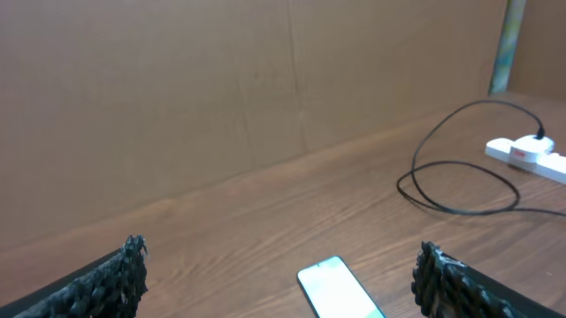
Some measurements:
For the jaws to point directly at the phone at (x=339, y=297), the camera frame direction is down.
Projected onto the approach axis, the distance from the fingertips to the phone at (x=339, y=297) comes to 20 centimeters.
Compared with the fingertips, the phone at (x=339, y=297) sits off to the side by 8 centimeters right.
